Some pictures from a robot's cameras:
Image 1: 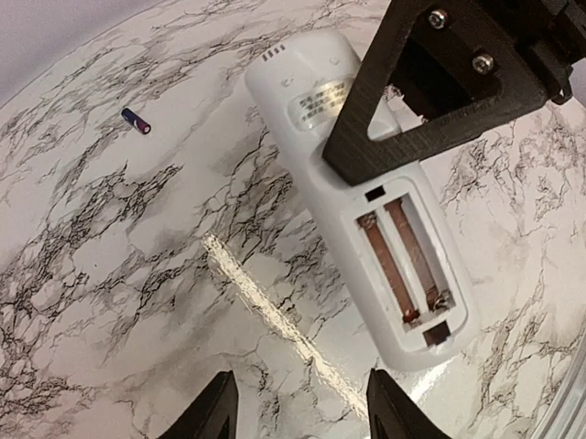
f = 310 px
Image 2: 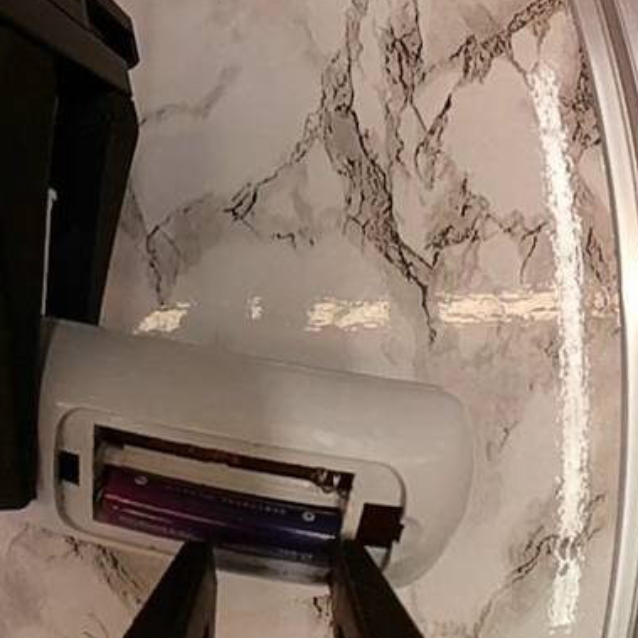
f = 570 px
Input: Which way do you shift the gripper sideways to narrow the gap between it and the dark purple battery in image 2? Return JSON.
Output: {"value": "left"}
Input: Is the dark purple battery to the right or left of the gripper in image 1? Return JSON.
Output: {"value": "left"}
